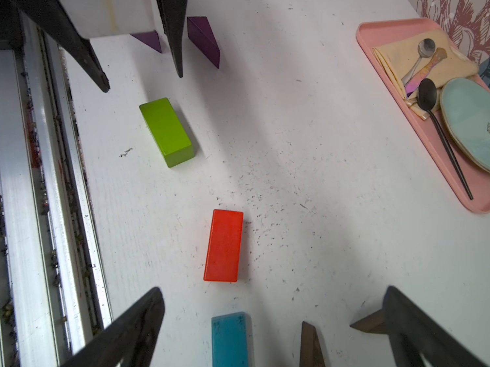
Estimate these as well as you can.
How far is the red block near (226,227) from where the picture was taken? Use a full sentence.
Along the camera's viewing axis, the red block near (226,227) is 21.1 centimetres out.
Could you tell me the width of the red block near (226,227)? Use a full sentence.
The breadth of the red block near (226,227) is about 2.8 centimetres.
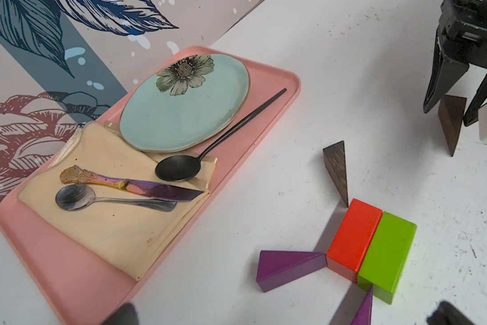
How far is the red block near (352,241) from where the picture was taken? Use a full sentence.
Along the camera's viewing axis, the red block near (352,241) is 26.4 centimetres out.
